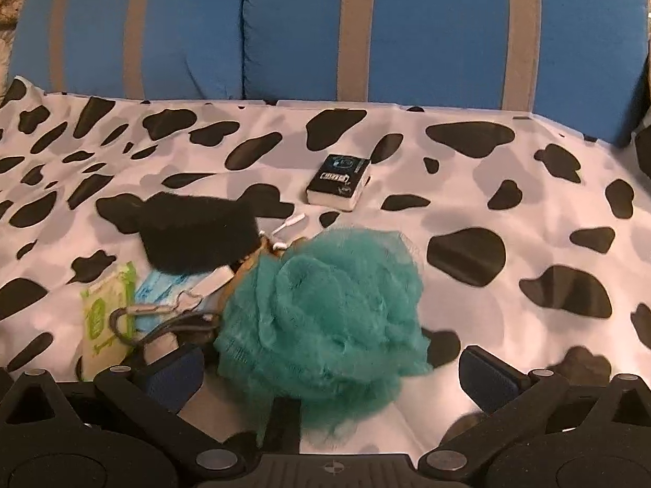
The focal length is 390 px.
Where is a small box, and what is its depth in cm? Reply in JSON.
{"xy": [337, 186], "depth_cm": 39.6}
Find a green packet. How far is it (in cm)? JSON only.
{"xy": [110, 292], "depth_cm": 28.6}
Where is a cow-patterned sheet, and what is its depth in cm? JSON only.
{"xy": [572, 255], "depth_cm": 30.3}
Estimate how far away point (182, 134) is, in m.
0.51
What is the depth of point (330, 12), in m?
0.45
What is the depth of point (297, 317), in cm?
18.5
